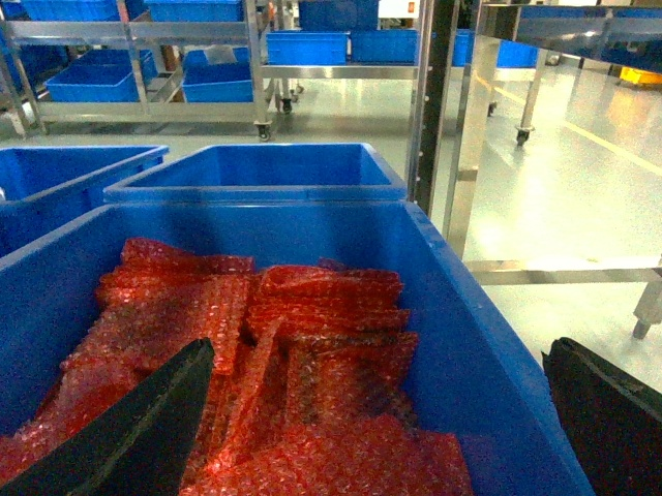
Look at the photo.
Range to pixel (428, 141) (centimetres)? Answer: about 72.0 centimetres
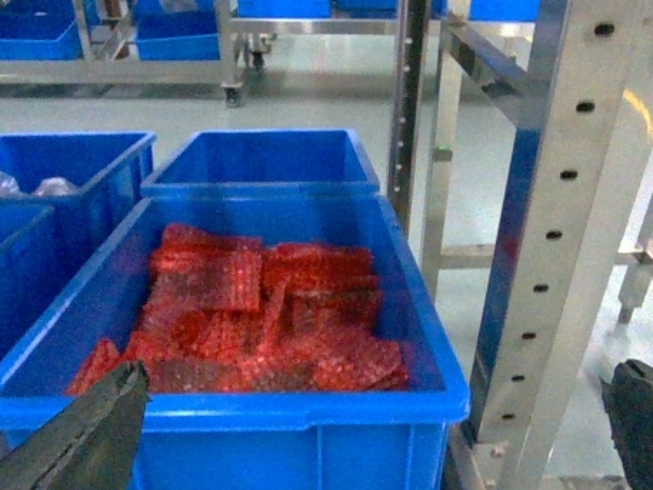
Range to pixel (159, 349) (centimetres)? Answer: about 57.6 centimetres
